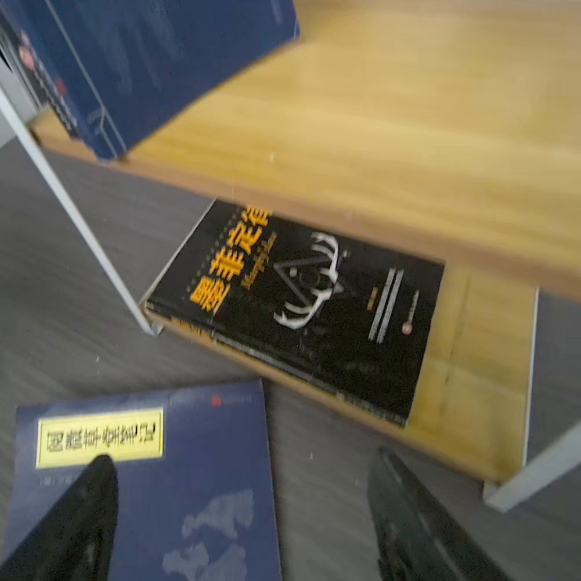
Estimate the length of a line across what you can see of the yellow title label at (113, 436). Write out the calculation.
True size ≈ 9.2 cm
Edges: (37, 444), (163, 432)
Size in the image = sqrt((163 - 37)^2 + (444 - 432)^2) = 127 px
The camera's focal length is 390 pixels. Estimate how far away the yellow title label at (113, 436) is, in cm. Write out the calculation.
Distance = focal length * true size / size in the image = 390 * 9.2 / 127 = 28.3 cm
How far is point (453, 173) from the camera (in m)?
0.147
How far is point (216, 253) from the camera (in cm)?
34.6
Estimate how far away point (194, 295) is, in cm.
32.4
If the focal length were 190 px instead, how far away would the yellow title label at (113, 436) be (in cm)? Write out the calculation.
Distance = focal length * true size / size in the image = 190 * 9.2 / 127 = 13.8 cm
